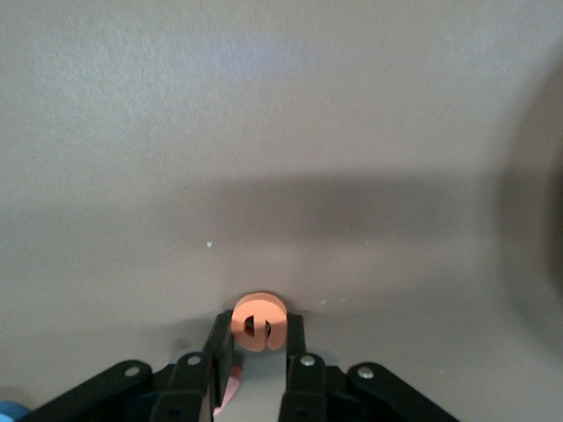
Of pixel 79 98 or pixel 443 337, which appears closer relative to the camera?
pixel 79 98

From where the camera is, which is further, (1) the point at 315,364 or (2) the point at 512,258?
(2) the point at 512,258

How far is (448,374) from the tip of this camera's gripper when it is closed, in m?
0.097

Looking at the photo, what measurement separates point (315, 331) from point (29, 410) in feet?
0.482

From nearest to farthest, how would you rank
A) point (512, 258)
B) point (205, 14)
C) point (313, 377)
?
point (313, 377) → point (205, 14) → point (512, 258)

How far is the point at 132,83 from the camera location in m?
0.140

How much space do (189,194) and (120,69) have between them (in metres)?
0.058

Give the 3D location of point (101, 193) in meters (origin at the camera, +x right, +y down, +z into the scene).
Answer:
(-0.080, -0.008, 0.148)

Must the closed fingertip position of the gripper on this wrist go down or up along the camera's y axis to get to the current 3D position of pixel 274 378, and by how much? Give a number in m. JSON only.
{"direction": "down", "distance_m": 0.023}

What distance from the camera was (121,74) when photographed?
0.139m

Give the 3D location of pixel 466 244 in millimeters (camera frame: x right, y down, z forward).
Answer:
(85, 15, 157)

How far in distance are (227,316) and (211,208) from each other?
50 mm

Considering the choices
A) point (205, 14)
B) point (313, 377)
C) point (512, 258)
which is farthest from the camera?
point (512, 258)

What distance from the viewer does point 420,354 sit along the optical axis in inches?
6.61

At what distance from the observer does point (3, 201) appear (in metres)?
0.148

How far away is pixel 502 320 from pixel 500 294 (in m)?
0.014

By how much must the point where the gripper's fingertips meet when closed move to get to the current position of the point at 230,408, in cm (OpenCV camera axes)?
(-1.6, 4.0, 0.8)

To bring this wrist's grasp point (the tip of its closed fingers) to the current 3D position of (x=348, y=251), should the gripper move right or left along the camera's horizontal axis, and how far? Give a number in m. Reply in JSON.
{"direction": "right", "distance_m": 0.041}

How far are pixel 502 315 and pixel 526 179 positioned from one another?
2.60 inches

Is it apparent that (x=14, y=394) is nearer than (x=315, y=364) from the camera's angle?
No

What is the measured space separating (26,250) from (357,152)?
0.506 feet

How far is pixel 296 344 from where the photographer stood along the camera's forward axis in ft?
0.432

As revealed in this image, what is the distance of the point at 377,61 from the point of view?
5.54 inches

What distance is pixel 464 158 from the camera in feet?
0.489

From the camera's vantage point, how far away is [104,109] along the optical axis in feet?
0.464

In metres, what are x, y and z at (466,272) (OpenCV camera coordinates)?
(0.086, 0.028, 0.159)

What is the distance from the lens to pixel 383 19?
137mm
